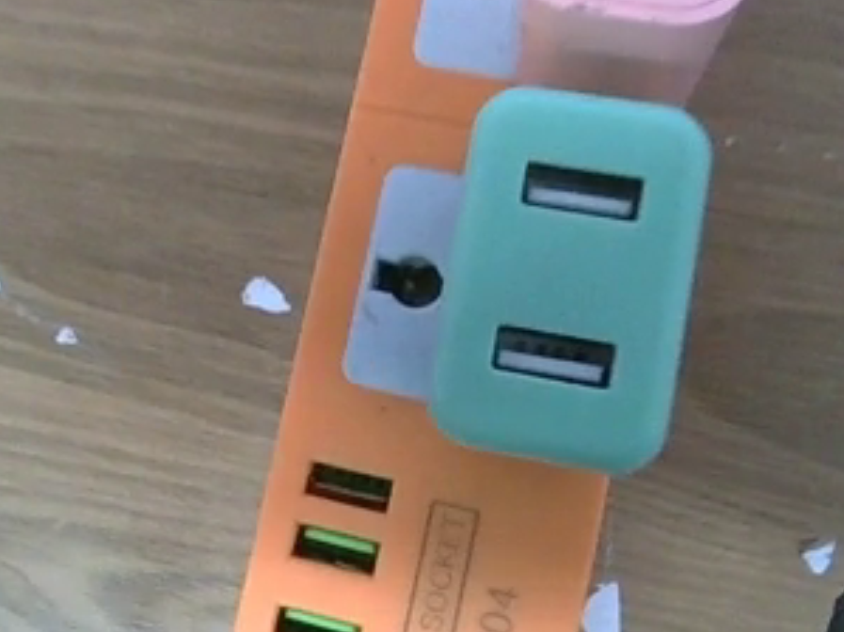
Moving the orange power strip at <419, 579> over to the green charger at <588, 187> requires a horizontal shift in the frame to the right.
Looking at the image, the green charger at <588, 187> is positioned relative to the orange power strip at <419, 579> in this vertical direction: up.
